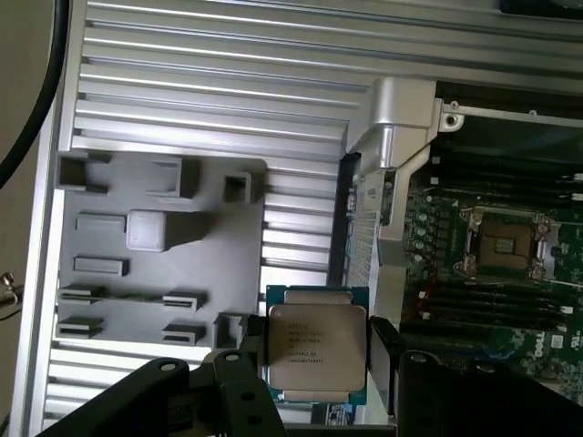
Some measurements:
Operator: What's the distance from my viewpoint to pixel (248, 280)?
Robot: ~15.2 inches
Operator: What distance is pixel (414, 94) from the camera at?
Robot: ~8.8 inches
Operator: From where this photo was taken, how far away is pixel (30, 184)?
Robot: ~49.5 inches
